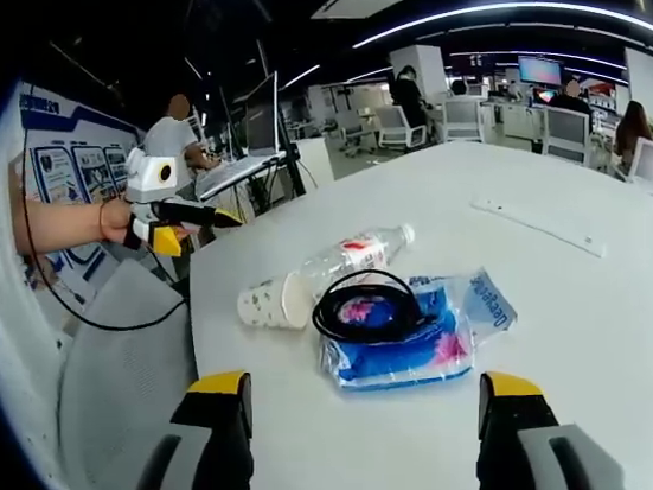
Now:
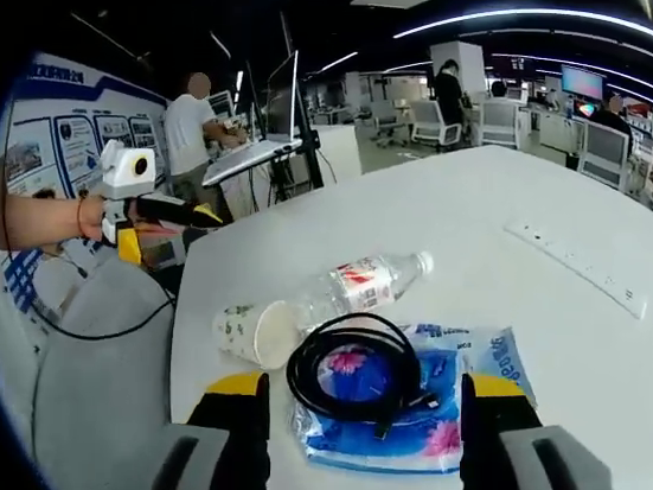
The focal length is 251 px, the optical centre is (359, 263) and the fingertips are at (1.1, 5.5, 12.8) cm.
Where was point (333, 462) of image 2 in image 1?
[363, 387]
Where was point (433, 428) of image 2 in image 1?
[438, 339]
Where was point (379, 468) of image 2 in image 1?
[401, 382]
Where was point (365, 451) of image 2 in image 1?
[387, 369]
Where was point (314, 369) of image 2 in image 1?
[335, 314]
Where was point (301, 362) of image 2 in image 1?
[324, 310]
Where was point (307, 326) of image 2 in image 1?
[319, 293]
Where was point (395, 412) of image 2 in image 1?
[406, 331]
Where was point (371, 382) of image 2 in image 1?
[383, 319]
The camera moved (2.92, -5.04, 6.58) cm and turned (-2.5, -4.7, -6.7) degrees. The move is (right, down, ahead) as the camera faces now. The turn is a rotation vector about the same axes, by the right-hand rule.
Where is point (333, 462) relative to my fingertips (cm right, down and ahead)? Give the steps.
Match in image 1: (363, 387)
Lens distortion: too large to triangulate
Depth ≈ 14.9 cm
Right of the camera ≈ -2.0 cm
Down from the camera ≈ 15.5 cm
From the fingertips = (right, down, depth) − fingertips = (-2.0, 15.5, 14.9) − (1.1, 5.5, 12.8) = (-3.1, 10.0, 2.1) cm
Would closing now pinch that exact spot? no
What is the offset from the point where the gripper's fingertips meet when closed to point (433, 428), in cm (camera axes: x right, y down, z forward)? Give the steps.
Match in image 1: (438, 339)
Lens distortion: too large to triangulate
Depth ≈ 14.6 cm
Right of the camera ≈ 5.3 cm
Down from the camera ≈ 11.9 cm
From the fingertips = (right, down, depth) − fingertips = (5.3, 11.9, 14.6) − (1.1, 5.5, 12.8) = (4.2, 6.4, 1.8) cm
Would closing now pinch that exact spot? no
